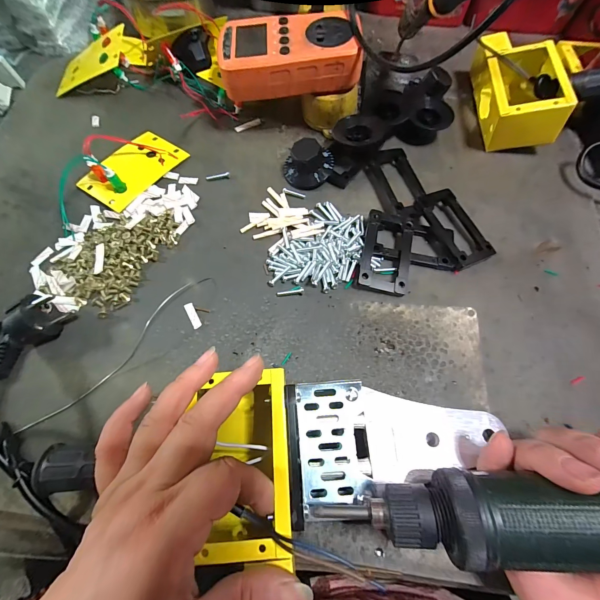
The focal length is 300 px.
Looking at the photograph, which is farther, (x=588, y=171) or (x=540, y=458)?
(x=588, y=171)

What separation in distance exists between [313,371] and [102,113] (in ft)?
1.208

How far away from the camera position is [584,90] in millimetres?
301

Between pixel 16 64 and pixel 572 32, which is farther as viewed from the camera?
pixel 572 32

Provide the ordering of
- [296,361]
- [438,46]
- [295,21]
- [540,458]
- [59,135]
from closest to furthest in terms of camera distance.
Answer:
[540,458] → [296,361] → [295,21] → [59,135] → [438,46]

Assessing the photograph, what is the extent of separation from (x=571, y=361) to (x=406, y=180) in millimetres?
209

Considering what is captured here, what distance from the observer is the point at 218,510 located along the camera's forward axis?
132mm

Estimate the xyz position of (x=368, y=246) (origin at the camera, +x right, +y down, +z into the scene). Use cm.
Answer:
(5.9, -4.6, 26.1)

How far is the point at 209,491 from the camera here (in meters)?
0.133

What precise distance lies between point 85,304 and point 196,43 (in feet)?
1.005

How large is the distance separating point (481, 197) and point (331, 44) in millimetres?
201

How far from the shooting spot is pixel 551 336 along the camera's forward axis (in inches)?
9.78

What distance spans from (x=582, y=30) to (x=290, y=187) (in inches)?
17.08

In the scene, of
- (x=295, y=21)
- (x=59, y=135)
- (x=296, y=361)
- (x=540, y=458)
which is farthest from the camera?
(x=59, y=135)

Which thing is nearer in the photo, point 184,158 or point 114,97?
point 184,158

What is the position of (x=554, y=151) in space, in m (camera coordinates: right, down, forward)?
(0.277, -0.161, 0.336)

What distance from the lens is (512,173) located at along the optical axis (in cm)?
32.4

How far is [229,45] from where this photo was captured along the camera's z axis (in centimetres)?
27.0

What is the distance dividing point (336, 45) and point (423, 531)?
35.4cm

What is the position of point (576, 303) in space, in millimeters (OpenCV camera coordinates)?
(237, 4, 263)

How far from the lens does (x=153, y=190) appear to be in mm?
286

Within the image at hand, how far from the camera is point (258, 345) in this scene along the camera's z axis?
0.234 m

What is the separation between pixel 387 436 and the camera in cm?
18.7
